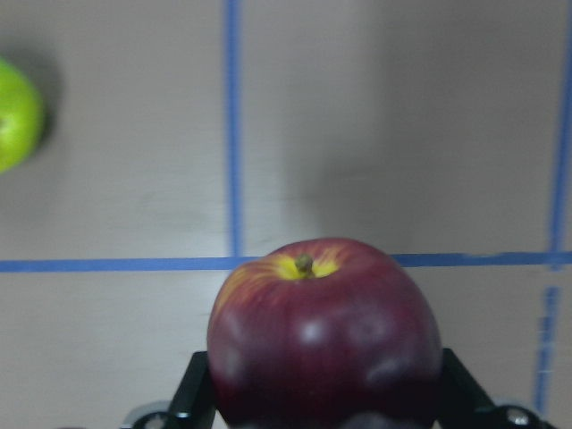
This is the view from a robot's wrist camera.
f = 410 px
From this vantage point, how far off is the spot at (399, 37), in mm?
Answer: 289 millimeters.
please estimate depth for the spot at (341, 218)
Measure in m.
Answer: 0.311 meters.
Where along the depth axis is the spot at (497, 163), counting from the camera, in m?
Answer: 0.300 meters.
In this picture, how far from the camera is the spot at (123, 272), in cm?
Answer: 32.5 centimeters.
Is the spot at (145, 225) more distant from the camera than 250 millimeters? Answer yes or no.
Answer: Yes.
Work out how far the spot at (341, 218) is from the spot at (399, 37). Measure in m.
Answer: 0.134 meters.
